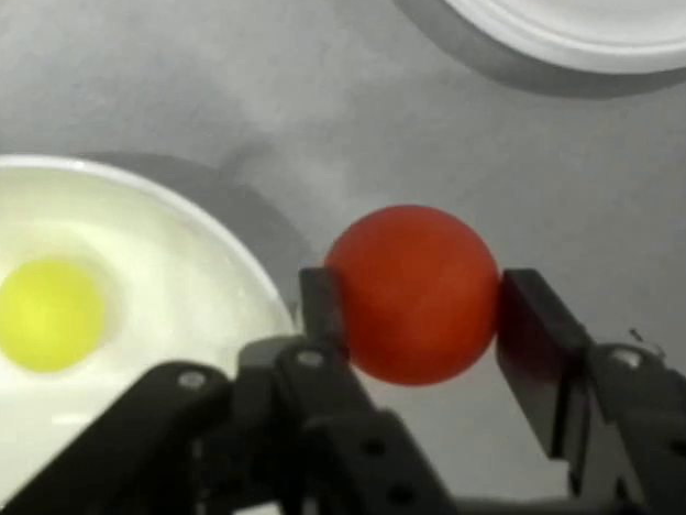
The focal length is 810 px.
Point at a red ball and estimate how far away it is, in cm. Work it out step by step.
Location: (411, 263)
Opposite edges: (395, 206), (442, 379)
Size in pixels = sqrt((442 - 395)^2 + (379 - 206)^2) = 179 px
Physical size ≈ 3.8 cm
Distance from the camera = focal length * physical size / size in pixels = 810 * 3.8 / 179 = 17.2 cm
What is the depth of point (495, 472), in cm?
36.9
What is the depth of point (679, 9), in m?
0.307
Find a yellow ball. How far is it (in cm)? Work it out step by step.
Location: (50, 307)
Opposite edges: (21, 265), (71, 364)
Size in pixels = sqrt((71 - 21)^2 + (364 - 265)^2) = 111 px
Physical size ≈ 3.9 cm
Distance from the camera = focal length * physical size / size in pixels = 810 * 3.9 / 111 = 28.5 cm
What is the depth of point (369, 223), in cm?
17.8
